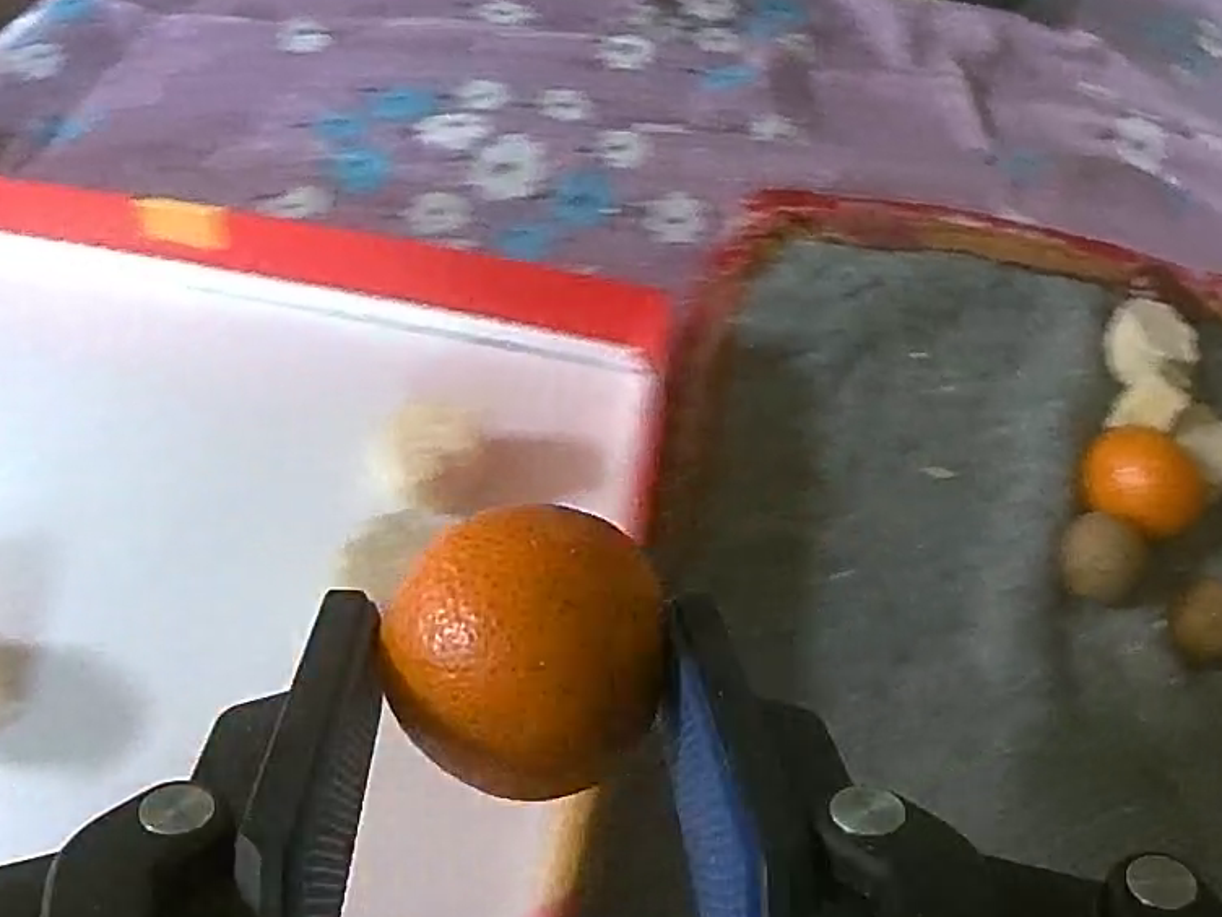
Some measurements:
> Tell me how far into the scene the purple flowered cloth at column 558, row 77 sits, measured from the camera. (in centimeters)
35.6 cm
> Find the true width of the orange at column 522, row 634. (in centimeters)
3.1 cm
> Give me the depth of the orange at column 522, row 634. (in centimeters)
10.0 cm
